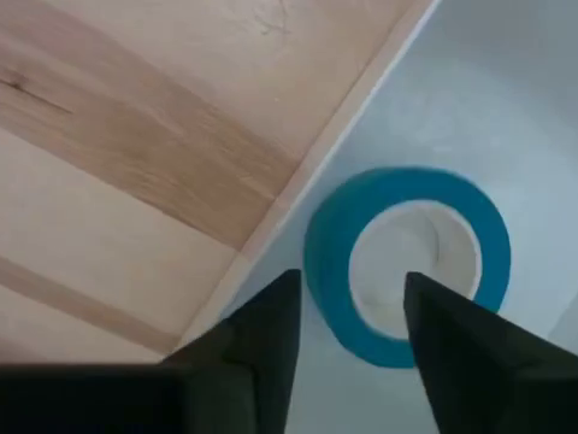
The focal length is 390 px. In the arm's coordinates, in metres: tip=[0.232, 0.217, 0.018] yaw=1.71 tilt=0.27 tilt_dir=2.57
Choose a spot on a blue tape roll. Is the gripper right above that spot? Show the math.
Blue tape roll: pixel (382, 187)
Going straight down, the gripper lands at: (349, 279)
Offset right in the image ≈ 0.010 m
Offset up in the image ≈ 0.027 m
Image right, in the arm's axes = (cos(yaw), sin(yaw)) = (cos(1.71), sin(1.71)) = (-0.139, 0.990)
Image up, in the arm's axes = (-sin(yaw), cos(yaw)) = (-0.990, -0.139)
Move = offset right × image right + offset up × image up = 0.010 × (-0.139, 0.990) + 0.027 × (-0.990, -0.139) = (-0.028, 0.006) m
Target = tip + move = (0.232, 0.217) + (-0.028, 0.006) = (0.204, 0.223) m
Length of the move = √((-0.028)² + 0.006²) = 0.029 m
Lined up (within 0.02 m)? 0.029 ≥ 0.02, so no
